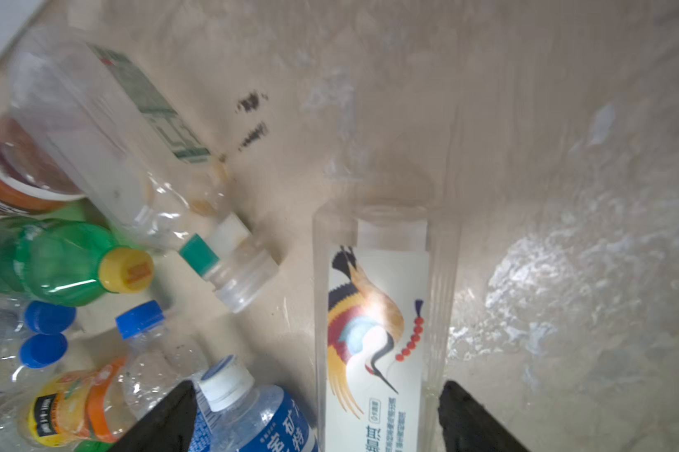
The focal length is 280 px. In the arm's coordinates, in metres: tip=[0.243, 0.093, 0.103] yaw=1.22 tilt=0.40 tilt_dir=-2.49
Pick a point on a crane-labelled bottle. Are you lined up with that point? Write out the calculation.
Crane-labelled bottle: pixel (378, 343)
Spot straight below the gripper: (350, 336)
Error right in the image ≈ 0.013 m
Error up in the image ≈ -0.001 m
Image right, in the arm's axes = (cos(yaw), sin(yaw)) = (cos(1.22), sin(1.22)) = (0.344, 0.939)
Image up, in the arm's axes = (-sin(yaw), cos(yaw)) = (-0.939, 0.344)
Move = error right × image right + error up × image up = 0.013 × (0.344, 0.939) + (-0.001) × (-0.939, 0.344) = (0.005, 0.012) m
Goal = tip + move = (0.243, 0.093) + (0.005, 0.012) = (0.248, 0.105) m
Distance to move = √(0.005² + 0.012²) = 0.013 m
Lined up (within 0.02 m)? 0.013 < 0.02, so yes
